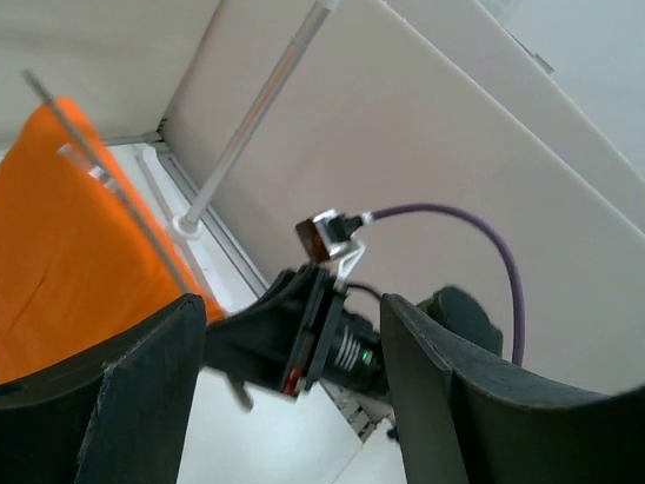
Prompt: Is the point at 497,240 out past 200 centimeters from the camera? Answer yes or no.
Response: no

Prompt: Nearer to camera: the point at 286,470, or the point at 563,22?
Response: the point at 286,470

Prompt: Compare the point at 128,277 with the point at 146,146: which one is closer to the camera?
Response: the point at 128,277

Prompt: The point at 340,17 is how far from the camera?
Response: 70.8 centimeters

